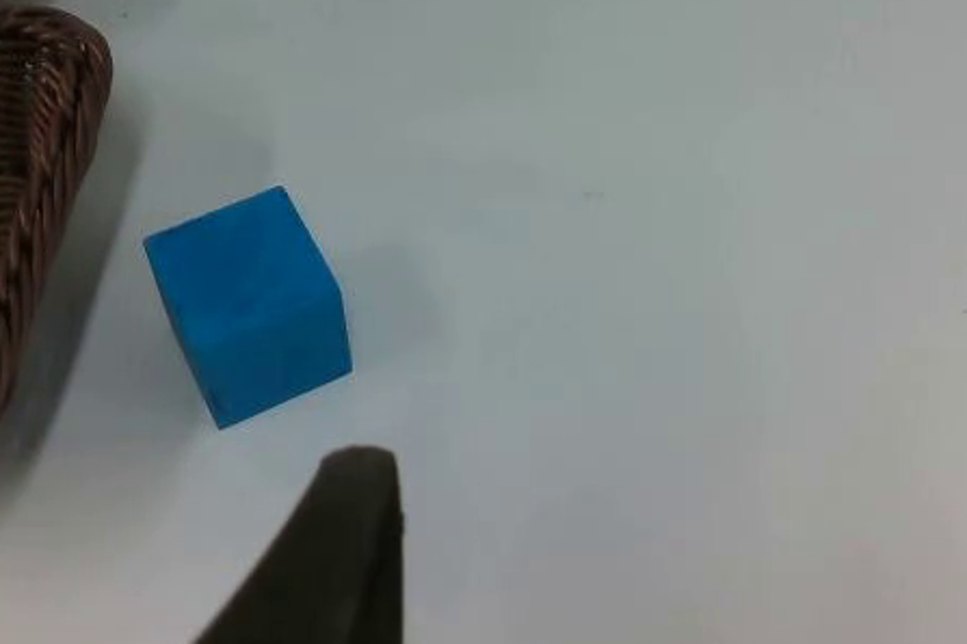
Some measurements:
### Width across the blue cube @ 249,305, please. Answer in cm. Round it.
5 centimeters

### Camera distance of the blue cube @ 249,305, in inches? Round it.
Somewhere near 16 inches.

